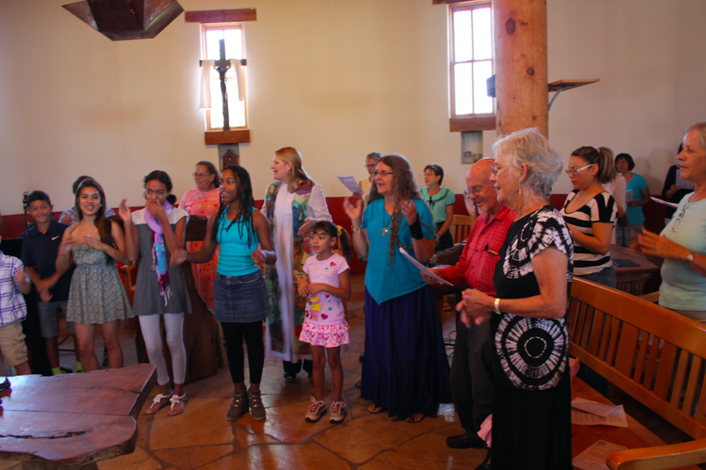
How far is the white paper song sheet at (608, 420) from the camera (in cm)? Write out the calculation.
Endpoints: (571, 415), (625, 415)
Real size: about 22.4 cm
Size in the image = 625 - 571 = 54 px
Focal length: about 470 px
Depth = focal length * real size / size in the image = 470 * 22.4 / 54 = 195.0 cm
